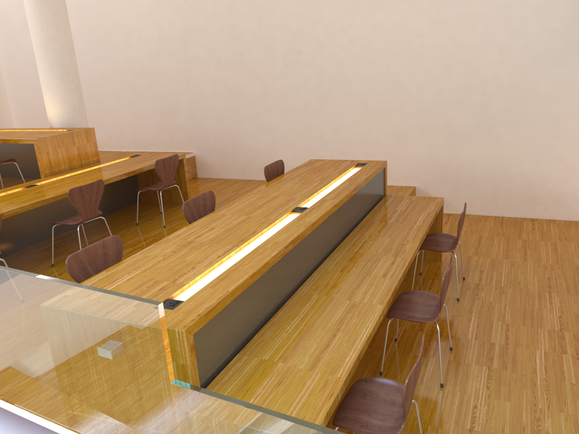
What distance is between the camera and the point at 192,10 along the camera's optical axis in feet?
21.5

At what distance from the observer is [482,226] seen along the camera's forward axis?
17.9 feet

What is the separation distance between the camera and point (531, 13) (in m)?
5.03

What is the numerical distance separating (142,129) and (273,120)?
220cm

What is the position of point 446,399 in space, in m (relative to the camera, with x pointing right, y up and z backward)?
(0.88, -1.02, -2.80)

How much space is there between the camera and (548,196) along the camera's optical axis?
5476mm

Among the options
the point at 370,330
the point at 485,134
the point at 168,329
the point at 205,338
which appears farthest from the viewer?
the point at 485,134

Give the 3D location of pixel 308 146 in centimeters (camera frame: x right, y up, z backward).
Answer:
(24, 91, -646)

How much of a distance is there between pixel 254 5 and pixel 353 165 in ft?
9.44

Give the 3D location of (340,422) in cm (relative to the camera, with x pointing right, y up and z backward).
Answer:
(22, -88, -214)

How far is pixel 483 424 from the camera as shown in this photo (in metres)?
2.60

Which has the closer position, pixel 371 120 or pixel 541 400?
pixel 541 400

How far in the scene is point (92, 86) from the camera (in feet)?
25.0

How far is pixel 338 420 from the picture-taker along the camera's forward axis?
2.16 m

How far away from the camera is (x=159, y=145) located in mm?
7449

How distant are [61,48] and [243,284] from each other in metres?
4.57

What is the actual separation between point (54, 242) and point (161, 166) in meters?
1.27

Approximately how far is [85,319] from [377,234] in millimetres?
2254

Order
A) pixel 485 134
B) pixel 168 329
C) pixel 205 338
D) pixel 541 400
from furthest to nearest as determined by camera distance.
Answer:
pixel 485 134 > pixel 541 400 > pixel 205 338 > pixel 168 329

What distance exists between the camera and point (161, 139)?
739 cm

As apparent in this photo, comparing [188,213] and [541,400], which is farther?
[188,213]

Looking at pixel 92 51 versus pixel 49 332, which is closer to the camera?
pixel 49 332

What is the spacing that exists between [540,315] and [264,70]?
4.36 metres
